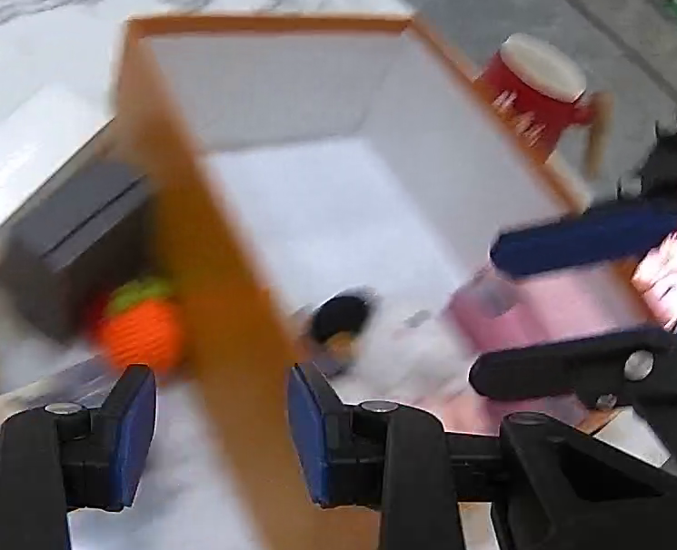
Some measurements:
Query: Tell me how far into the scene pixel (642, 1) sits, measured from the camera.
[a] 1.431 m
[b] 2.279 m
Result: b
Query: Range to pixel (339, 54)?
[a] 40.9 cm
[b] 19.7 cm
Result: a
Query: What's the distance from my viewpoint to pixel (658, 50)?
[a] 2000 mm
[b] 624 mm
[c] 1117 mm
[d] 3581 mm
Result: a
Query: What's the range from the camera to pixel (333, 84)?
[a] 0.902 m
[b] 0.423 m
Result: b
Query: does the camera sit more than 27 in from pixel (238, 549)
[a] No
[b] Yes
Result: a
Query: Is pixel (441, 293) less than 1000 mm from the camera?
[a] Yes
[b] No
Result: a
